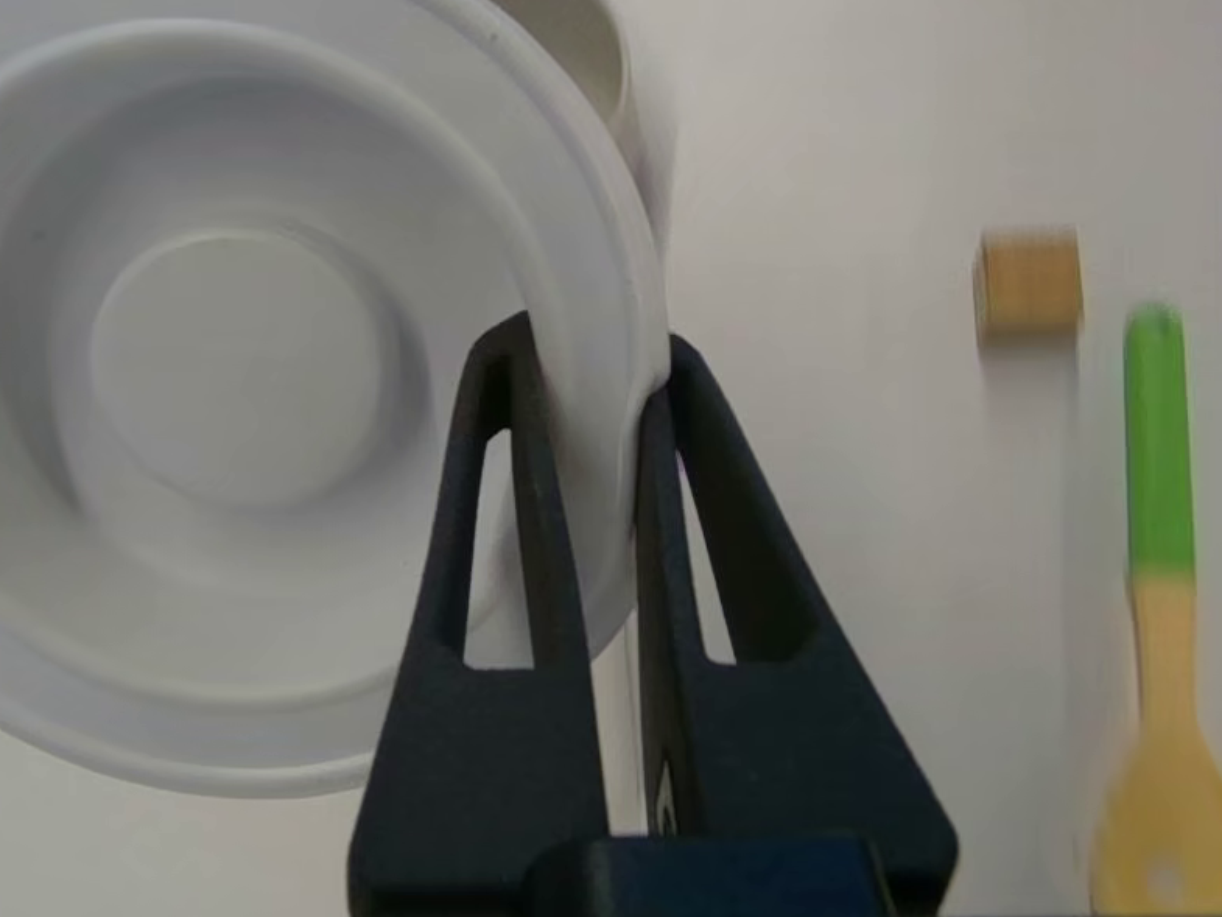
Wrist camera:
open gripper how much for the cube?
Best guess: 3.1 centimetres.
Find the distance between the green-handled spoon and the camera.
Somewhere near 27.6 centimetres.
